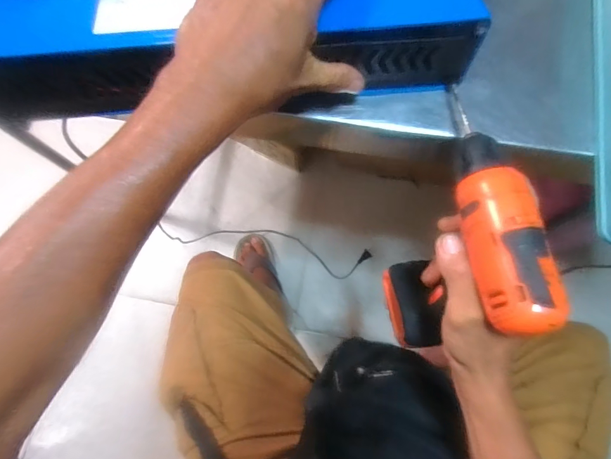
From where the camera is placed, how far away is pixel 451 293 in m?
0.278

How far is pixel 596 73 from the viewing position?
0.330m

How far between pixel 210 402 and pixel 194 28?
0.405 metres

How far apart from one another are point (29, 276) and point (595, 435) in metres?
0.586

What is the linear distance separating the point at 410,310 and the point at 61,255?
29.8 centimetres

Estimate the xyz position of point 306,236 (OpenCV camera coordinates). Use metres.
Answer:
(0.003, 0.020, 1.074)

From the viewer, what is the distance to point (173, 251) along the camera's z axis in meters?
1.069

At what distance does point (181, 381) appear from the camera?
18.96 inches

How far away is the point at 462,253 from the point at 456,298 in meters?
0.033

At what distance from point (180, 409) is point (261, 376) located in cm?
10.5

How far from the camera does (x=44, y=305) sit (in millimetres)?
202

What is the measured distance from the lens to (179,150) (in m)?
0.225

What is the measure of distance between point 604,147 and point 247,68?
0.939 ft

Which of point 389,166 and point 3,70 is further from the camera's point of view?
point 389,166

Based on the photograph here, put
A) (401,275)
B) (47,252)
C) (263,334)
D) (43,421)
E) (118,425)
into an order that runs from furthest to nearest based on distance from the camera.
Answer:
(118,425)
(43,421)
(263,334)
(401,275)
(47,252)

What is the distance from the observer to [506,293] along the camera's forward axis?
0.243 metres

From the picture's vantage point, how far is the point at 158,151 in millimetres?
223

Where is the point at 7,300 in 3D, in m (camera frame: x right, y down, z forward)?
(-0.149, 0.036, 0.191)

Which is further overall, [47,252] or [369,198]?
[369,198]

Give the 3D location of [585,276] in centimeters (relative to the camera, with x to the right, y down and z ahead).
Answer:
(74.0, 12.5, 101.1)

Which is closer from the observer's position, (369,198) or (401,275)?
(401,275)

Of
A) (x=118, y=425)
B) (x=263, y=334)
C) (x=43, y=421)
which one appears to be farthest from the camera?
(x=118, y=425)

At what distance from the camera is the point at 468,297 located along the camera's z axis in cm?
27.4
